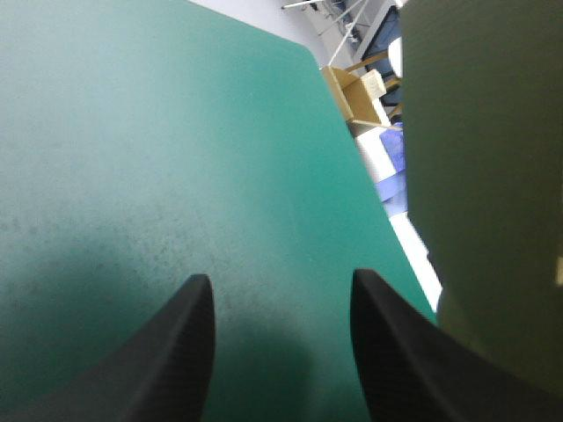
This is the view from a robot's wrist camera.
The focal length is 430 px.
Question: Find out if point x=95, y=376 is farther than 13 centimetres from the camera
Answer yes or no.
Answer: no

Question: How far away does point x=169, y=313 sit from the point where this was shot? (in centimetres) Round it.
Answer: about 9 centimetres

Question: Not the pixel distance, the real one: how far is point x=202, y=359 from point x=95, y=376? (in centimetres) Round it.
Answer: about 3 centimetres

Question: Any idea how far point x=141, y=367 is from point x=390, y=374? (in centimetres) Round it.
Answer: about 5 centimetres

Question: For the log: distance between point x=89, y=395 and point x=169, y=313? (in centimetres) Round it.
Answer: about 3 centimetres

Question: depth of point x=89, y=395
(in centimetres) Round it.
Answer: about 7 centimetres

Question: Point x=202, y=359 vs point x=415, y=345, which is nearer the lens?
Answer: point x=415, y=345

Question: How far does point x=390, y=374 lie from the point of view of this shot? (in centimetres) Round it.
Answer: about 8 centimetres

